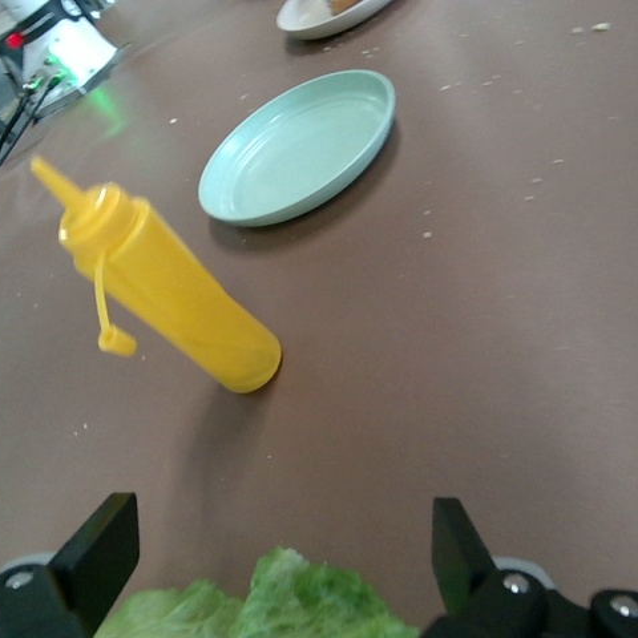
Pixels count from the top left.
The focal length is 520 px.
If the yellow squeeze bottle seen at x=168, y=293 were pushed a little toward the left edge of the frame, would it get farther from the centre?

yes

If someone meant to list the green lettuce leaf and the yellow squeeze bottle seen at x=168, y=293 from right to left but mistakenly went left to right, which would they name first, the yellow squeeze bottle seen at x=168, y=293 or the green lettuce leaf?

the yellow squeeze bottle

